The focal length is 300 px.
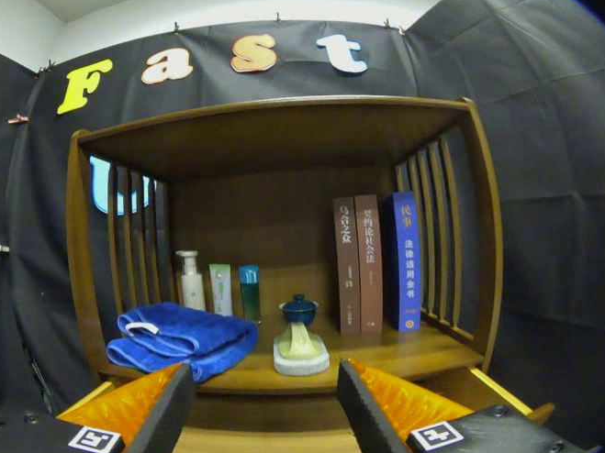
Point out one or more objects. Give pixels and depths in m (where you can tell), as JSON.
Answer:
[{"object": "wooden cabinet", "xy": [276, 142], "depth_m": 0.464}, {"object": "drawer", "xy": [268, 452]}, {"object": "folded blue towel", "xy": [182, 339], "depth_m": 0.349}, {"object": "teal box", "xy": [251, 291], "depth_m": 0.551}, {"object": "small dark blue lidded pot", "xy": [298, 309], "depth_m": 0.526}, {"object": "square black-and-white marker tag", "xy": [95, 440], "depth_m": 0.047}]

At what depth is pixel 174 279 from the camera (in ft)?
2.03

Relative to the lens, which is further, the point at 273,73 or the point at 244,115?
the point at 273,73

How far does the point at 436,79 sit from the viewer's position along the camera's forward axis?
3.387 ft

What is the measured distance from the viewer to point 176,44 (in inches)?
41.84

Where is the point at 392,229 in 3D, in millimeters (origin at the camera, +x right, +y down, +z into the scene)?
(153, 5, 496)

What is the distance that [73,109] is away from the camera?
3.172 feet

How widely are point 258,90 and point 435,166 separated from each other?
2.781 feet

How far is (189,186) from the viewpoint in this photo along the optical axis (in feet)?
2.17

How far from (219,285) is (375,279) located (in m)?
0.29

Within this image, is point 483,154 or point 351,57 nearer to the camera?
point 483,154

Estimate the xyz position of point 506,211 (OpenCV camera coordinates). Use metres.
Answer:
(0.640, -0.066, 0.782)

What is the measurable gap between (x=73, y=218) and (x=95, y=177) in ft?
2.67

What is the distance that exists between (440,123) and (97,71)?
1.48 m

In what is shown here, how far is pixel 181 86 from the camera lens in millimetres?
1030

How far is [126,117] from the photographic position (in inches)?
39.07

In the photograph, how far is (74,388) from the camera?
86.9 centimetres

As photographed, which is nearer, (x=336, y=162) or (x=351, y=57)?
(x=336, y=162)
